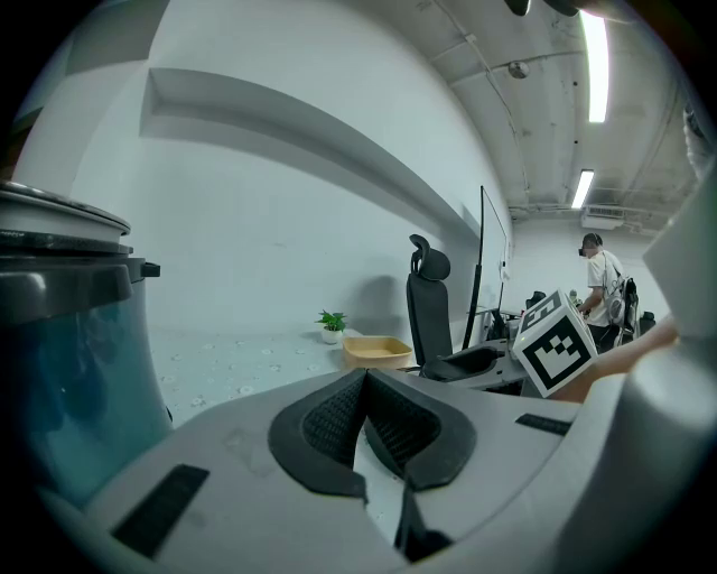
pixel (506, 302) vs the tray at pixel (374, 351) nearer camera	The tray at pixel (374, 351).
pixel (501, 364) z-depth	15.2 centimeters.
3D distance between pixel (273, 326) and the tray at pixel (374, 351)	35.3 centimeters.
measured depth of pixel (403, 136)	60.0 centimeters.
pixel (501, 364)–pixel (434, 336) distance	43.7 centimeters.
